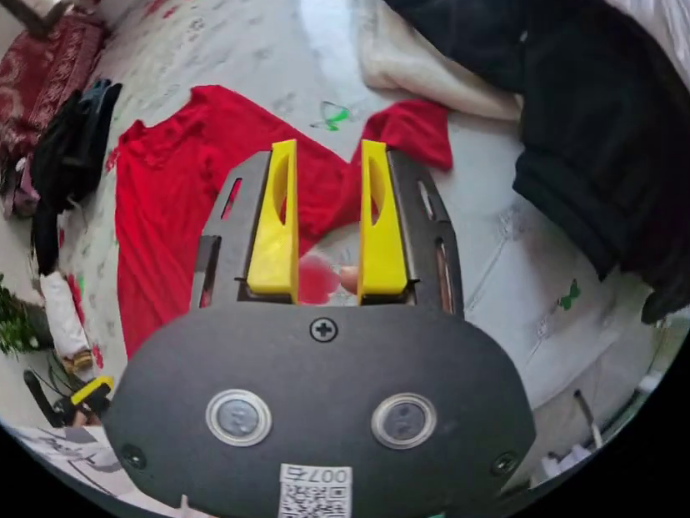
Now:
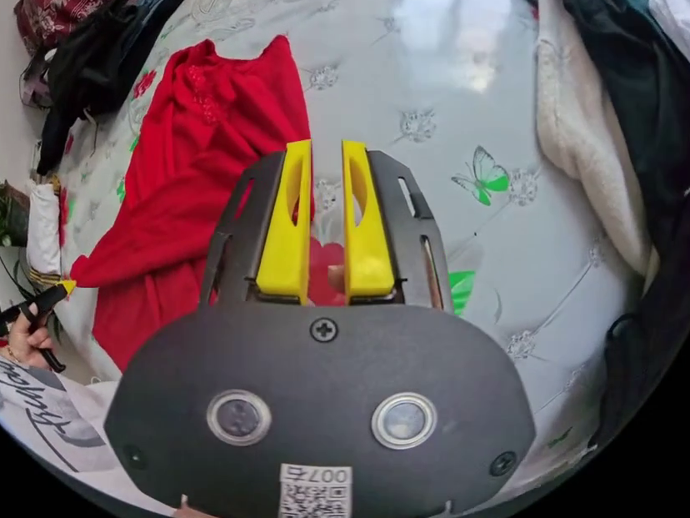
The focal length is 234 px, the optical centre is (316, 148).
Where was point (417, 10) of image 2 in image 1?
[279, 38]
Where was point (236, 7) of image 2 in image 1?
[164, 79]
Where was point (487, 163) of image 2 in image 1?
[335, 109]
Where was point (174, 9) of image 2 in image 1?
[117, 95]
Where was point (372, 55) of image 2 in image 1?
[256, 79]
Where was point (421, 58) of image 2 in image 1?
[284, 68]
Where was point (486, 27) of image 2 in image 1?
[325, 29]
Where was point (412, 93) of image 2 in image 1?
[282, 91]
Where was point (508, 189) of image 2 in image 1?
[354, 118]
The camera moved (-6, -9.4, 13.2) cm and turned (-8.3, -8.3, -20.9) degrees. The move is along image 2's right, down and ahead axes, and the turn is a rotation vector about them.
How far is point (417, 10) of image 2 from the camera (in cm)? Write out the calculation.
Match in image 1: (279, 38)
Lens distortion: too large to triangulate
Depth by eye ≈ 27.8 cm
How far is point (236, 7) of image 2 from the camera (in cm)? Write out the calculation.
Match in image 1: (164, 79)
Lens distortion: too large to triangulate
Depth by eye ≈ 43.0 cm
